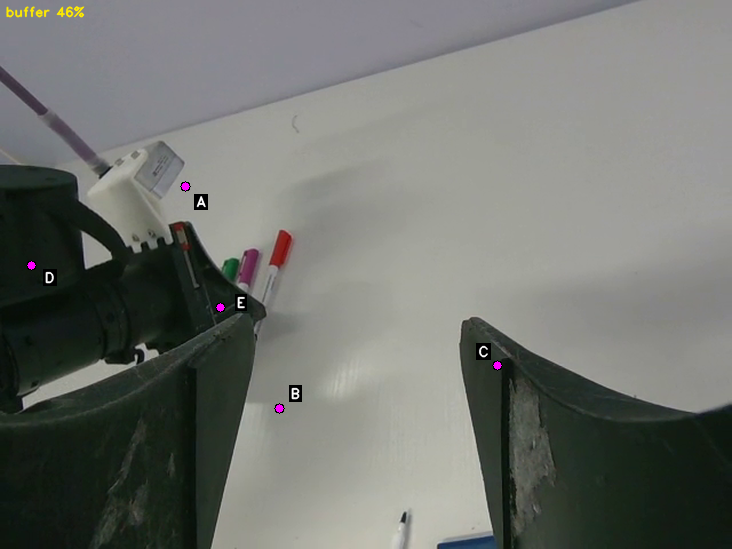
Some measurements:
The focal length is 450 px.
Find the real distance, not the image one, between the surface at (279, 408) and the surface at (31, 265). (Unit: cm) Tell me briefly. Somewhere around 21.1 cm.
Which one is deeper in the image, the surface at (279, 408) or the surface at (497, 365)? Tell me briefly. It's the surface at (279, 408).
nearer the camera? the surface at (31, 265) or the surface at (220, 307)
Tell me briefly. The closer one is the surface at (31, 265).
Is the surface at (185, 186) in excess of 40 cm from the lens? yep
